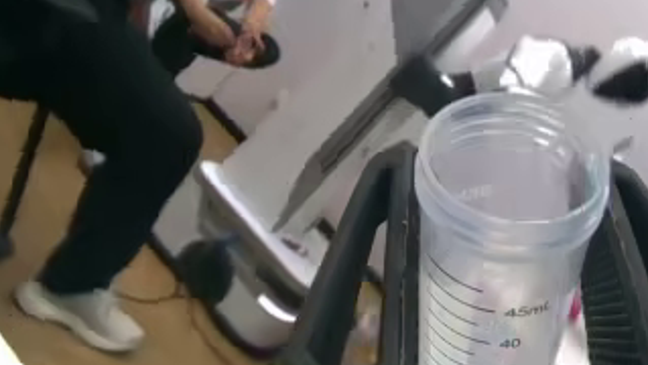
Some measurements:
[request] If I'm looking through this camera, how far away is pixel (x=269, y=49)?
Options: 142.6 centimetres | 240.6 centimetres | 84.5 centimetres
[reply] 240.6 centimetres
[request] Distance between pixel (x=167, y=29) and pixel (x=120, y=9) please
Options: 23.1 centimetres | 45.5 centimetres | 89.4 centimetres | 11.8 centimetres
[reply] 89.4 centimetres
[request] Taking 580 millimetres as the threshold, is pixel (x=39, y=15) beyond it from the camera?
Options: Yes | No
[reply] Yes
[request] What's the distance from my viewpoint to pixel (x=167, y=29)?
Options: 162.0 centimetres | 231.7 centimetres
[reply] 231.7 centimetres
